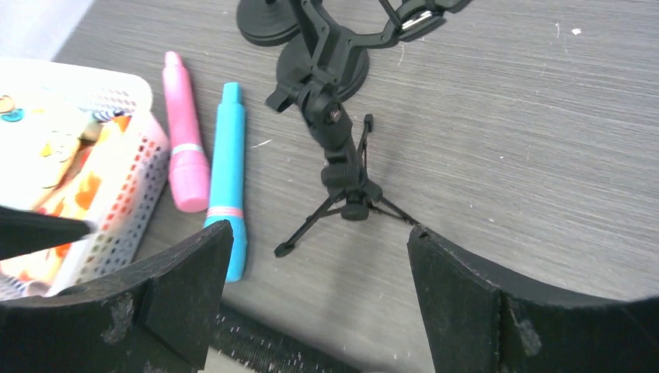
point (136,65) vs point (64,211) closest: point (64,211)
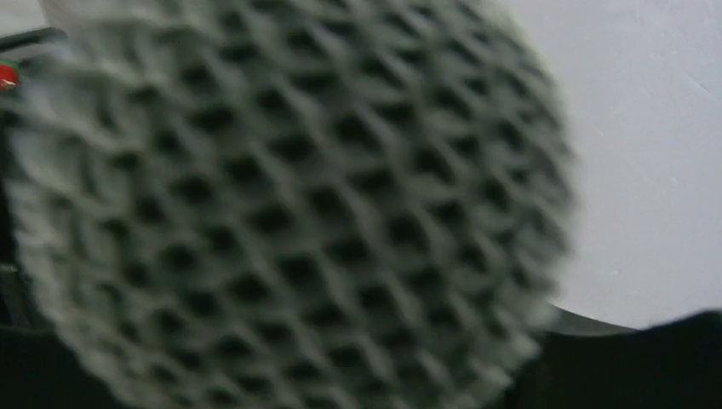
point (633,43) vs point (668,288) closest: point (633,43)
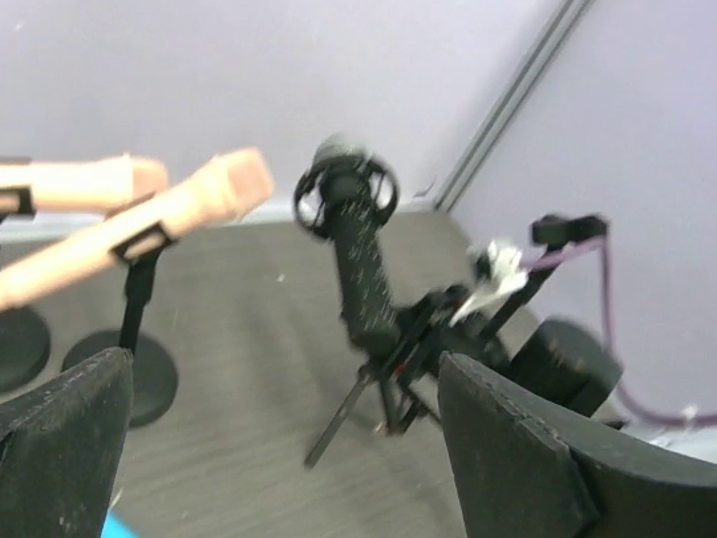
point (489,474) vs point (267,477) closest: point (489,474)
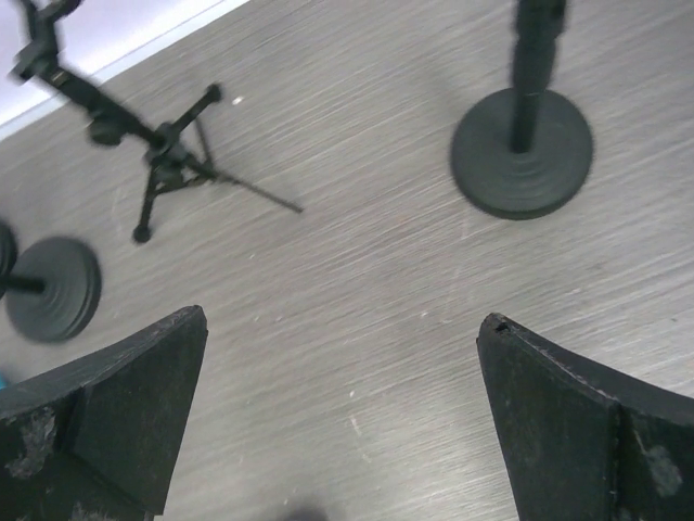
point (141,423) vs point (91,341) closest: point (141,423)
